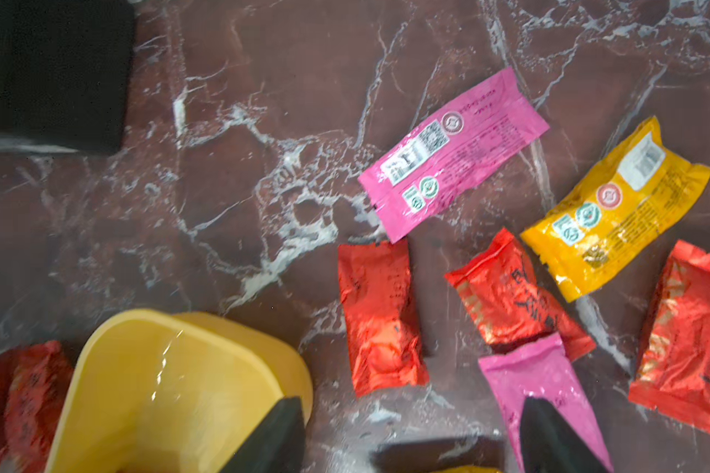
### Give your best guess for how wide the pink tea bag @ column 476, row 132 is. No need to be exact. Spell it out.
Six centimetres.

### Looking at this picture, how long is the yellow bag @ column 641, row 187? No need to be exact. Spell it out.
Eleven centimetres.

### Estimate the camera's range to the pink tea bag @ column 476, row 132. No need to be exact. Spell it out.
Twenty-six centimetres.

